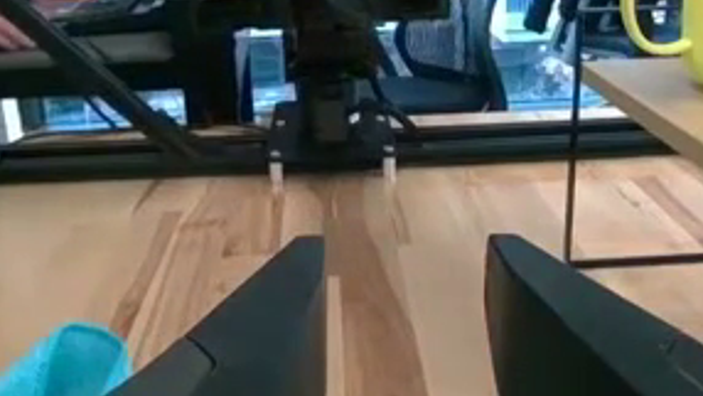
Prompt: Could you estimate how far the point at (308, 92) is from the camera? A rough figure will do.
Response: ~75 cm

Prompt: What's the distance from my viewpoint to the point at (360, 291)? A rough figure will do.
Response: ~54 cm

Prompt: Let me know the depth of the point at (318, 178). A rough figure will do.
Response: ~75 cm

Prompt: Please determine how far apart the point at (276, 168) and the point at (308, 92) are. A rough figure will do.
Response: ~8 cm

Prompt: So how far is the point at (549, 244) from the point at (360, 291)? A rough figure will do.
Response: ~16 cm

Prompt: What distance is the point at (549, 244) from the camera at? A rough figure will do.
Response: ~60 cm

